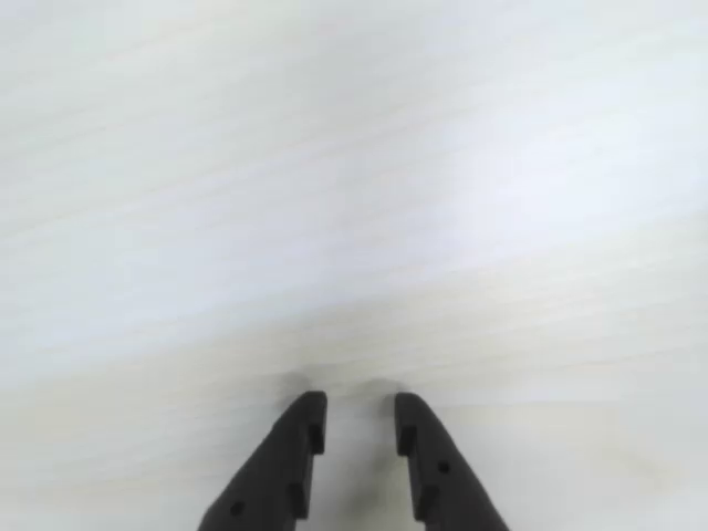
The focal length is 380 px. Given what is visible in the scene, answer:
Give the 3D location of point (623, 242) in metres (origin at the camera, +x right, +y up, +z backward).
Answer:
(0.090, 0.014, -0.116)

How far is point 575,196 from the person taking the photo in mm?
118

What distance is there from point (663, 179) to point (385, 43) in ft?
0.31

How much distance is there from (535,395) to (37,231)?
177mm

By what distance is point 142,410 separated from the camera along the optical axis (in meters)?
0.14

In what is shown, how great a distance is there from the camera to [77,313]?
13.8cm

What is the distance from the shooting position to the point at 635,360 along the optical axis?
11.6 centimetres

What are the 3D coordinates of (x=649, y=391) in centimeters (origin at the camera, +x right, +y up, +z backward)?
(9.9, -3.0, -11.6)

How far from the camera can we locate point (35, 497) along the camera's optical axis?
140mm

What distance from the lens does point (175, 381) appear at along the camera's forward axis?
133 mm

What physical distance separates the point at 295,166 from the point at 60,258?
90mm

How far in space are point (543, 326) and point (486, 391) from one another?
1.05 inches

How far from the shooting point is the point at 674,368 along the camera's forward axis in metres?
0.11

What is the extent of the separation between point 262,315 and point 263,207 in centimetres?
3.7

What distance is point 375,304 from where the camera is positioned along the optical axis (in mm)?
126

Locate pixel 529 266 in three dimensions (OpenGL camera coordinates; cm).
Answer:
(6.4, 0.8, -12.0)

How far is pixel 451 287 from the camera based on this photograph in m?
0.12
